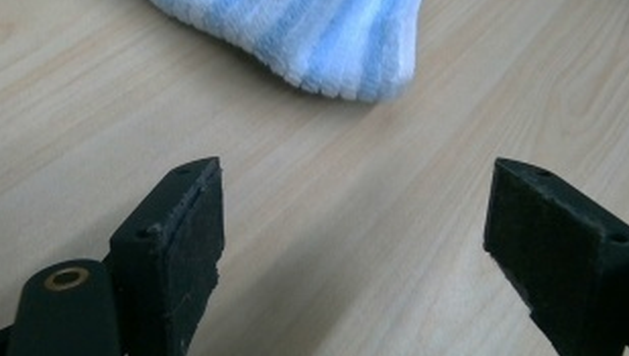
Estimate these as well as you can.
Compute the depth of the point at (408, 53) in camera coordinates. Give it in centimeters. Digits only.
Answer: 14
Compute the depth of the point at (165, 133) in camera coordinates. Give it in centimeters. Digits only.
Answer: 14
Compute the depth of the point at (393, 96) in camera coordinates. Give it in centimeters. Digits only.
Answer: 15
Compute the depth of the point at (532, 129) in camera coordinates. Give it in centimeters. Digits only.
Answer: 18
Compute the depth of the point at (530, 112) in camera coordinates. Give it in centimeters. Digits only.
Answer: 19
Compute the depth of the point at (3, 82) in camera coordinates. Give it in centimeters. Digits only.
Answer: 13
